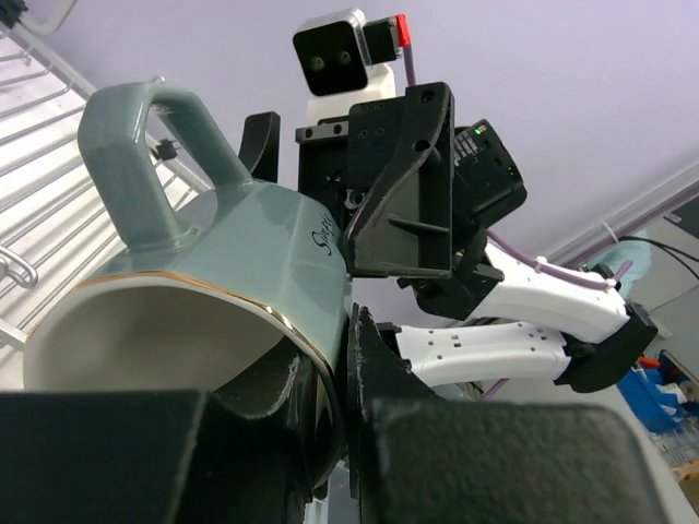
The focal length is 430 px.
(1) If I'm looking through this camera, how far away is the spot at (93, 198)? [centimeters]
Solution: 47 cm
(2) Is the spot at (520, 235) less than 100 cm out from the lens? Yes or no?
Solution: yes
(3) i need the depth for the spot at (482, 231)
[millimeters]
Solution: 324 mm
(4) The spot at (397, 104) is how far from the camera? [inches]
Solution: 9 in
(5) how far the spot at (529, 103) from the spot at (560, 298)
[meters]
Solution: 0.35 m
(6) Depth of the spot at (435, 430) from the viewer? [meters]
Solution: 0.03 m
